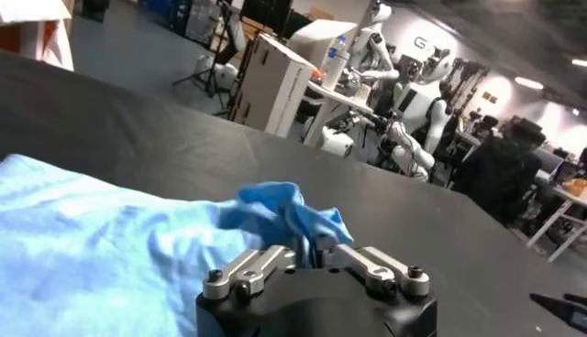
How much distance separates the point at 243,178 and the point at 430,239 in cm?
32.9

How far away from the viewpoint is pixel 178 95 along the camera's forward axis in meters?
2.92

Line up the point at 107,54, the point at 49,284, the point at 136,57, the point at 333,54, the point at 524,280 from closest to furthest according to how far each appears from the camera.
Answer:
the point at 49,284 → the point at 524,280 → the point at 333,54 → the point at 107,54 → the point at 136,57

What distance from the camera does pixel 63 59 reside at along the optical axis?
37.09 inches

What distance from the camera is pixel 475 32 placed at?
5754mm

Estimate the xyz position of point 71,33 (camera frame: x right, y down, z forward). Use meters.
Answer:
(-2.347, -1.441, 3.154)

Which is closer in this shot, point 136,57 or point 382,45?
point 382,45

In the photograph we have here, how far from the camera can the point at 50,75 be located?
429mm

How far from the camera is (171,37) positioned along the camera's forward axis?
5.10 m

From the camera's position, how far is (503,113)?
5465 millimetres

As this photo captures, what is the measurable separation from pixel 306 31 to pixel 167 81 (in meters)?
1.53

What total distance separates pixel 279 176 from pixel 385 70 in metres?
2.66

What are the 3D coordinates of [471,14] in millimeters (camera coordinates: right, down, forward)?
(3454, -3013, 5778)

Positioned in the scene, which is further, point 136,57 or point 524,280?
point 136,57

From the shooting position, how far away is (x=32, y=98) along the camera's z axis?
363mm

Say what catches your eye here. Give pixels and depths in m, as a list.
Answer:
- T-shirt [93, 266]: 0.196 m

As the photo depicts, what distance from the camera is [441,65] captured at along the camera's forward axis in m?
1.87

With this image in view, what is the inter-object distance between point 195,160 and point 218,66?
3.49 metres
